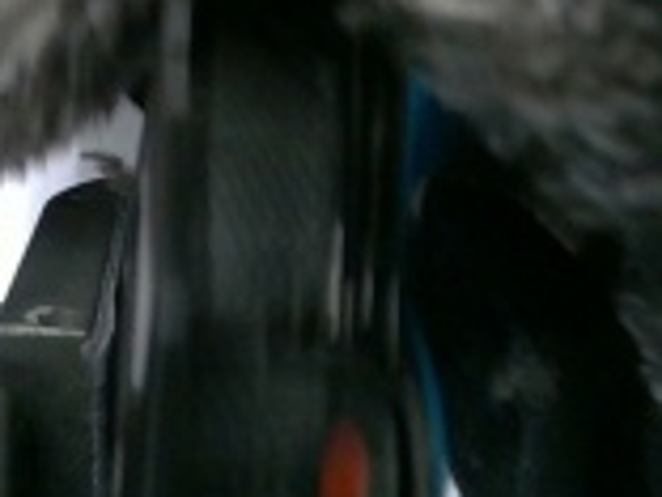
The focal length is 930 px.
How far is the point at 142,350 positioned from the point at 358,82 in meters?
0.03

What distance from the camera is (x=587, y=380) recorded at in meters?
0.07

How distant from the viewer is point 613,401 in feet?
0.25

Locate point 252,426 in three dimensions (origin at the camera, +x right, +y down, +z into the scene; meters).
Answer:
(-0.006, 0.013, 0.070)

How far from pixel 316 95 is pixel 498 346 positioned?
25 mm

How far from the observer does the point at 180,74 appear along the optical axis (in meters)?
0.07

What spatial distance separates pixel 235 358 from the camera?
0.07 metres

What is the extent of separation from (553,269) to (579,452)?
0.59 inches

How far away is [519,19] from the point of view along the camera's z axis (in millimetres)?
57

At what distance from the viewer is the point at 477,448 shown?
3.26 inches

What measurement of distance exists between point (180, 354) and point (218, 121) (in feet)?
0.06

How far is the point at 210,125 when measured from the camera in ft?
0.22

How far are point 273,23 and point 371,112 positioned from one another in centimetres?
1.0

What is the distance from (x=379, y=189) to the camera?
73 mm

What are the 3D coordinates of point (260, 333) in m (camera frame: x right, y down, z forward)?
(-0.005, 0.006, 0.070)

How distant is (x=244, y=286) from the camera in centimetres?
6.9

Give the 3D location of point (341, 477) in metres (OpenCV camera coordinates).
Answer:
(0.000, 0.017, 0.072)
